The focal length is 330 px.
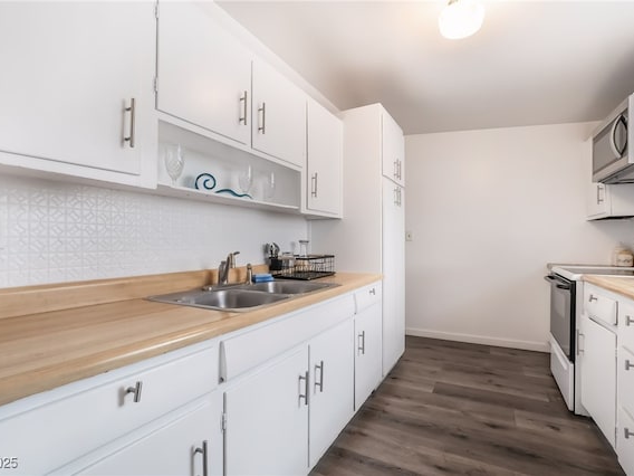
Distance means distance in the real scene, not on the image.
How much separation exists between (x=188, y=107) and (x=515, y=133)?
11.5 feet

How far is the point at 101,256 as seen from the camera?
129 cm

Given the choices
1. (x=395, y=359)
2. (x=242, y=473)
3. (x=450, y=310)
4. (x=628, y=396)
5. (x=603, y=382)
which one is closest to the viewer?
(x=242, y=473)

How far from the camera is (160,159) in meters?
1.48

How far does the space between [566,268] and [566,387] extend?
2.97ft

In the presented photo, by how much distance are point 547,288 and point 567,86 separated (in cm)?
191

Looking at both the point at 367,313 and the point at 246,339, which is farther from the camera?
the point at 367,313

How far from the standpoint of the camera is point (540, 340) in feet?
11.3

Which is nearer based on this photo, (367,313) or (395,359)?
(367,313)

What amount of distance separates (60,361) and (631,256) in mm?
4073

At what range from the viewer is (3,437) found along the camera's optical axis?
1.80ft

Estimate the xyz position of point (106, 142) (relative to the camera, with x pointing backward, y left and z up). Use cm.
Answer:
(-103, 66, 30)

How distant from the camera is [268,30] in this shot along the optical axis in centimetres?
201

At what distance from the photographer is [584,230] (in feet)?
10.9

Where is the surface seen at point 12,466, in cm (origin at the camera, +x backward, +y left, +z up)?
(-55, 51, -39)

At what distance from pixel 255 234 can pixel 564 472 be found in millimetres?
2063

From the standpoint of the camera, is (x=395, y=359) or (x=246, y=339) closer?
(x=246, y=339)

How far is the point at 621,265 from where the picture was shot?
306 centimetres

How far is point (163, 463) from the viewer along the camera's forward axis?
2.65ft

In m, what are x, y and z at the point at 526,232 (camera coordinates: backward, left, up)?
(-3.52, -2.19, 0.05)

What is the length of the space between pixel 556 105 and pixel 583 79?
456 mm

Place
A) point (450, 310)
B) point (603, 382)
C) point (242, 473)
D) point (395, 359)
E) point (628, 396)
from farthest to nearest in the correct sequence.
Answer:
point (450, 310)
point (395, 359)
point (603, 382)
point (628, 396)
point (242, 473)

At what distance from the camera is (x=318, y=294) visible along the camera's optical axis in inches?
60.3
